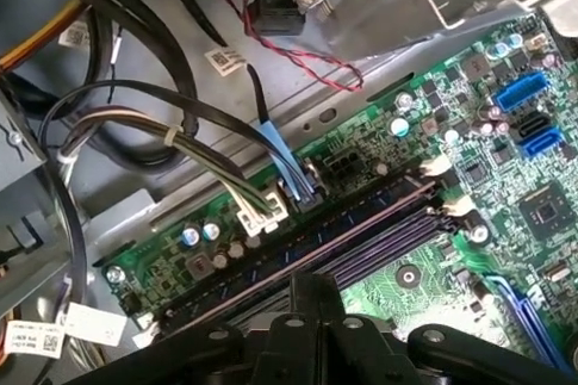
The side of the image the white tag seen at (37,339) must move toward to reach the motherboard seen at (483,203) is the right.
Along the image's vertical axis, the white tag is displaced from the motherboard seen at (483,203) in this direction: down.
